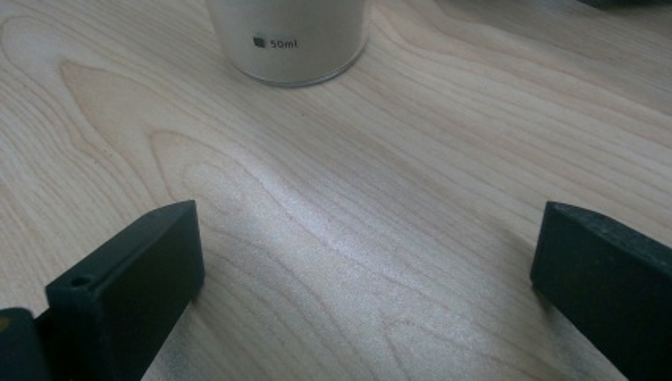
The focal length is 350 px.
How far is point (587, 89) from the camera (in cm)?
12.5
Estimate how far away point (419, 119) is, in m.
0.120
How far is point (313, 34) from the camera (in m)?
0.110
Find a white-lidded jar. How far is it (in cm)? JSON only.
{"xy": [292, 42], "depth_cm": 11.1}
